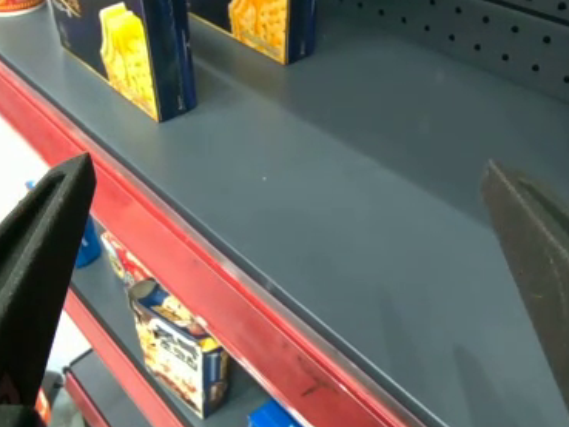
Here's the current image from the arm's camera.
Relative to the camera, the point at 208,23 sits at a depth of 0.487 m.
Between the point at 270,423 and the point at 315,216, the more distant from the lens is the point at 270,423.
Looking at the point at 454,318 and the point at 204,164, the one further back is the point at 204,164.
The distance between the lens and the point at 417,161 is 0.352 m.
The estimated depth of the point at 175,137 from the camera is 0.361 m.
